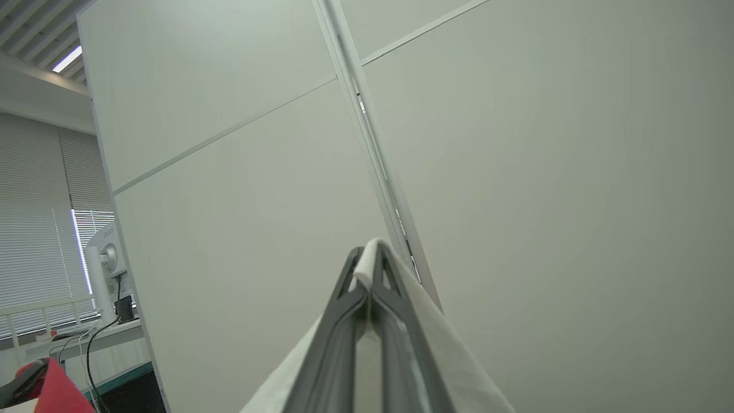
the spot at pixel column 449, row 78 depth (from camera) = 567 millimetres
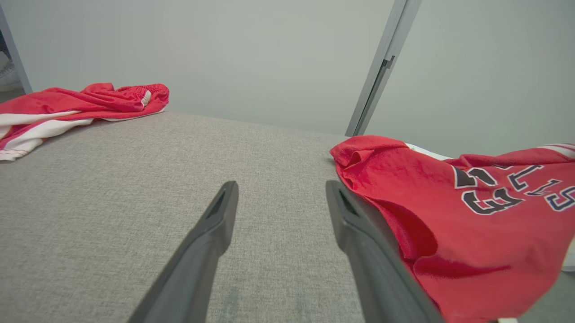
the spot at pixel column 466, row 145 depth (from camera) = 786 millimetres
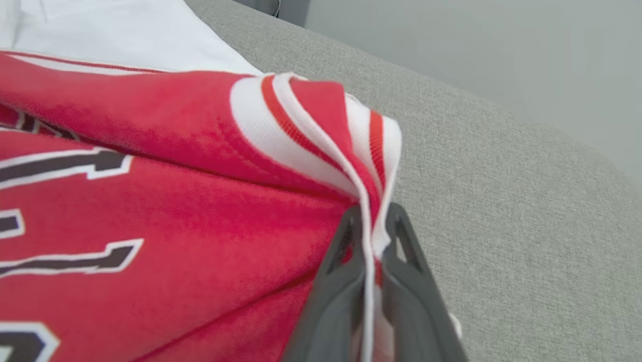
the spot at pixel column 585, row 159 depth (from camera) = 292 millimetres
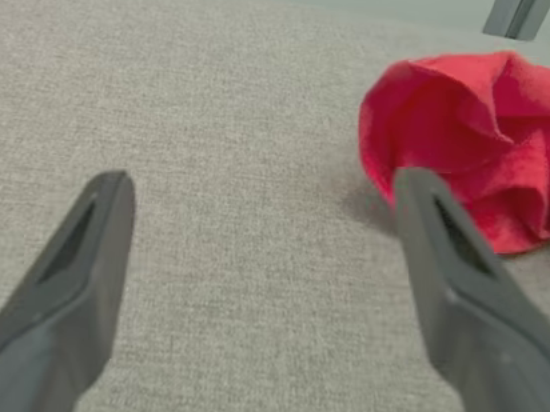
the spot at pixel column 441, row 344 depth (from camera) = 84 millimetres
